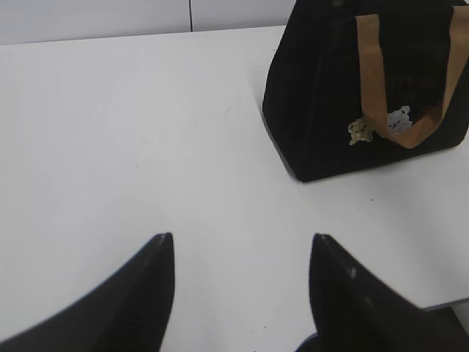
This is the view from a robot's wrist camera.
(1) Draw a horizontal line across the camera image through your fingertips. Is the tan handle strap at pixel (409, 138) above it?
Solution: yes
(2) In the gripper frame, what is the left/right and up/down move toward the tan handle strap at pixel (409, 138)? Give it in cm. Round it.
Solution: right by 18 cm, down by 4 cm
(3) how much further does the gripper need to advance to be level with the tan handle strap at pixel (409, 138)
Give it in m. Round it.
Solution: 0.28 m
